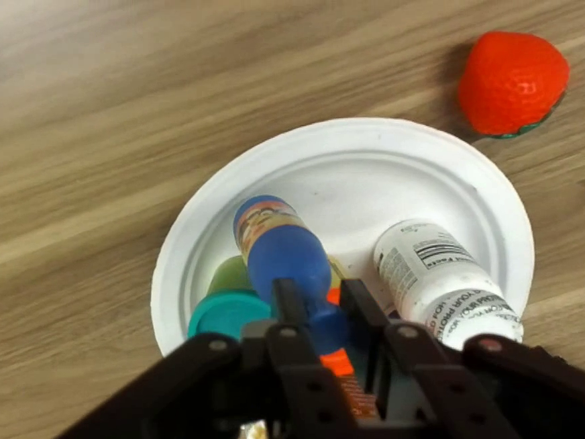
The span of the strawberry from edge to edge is 42 millimetres.
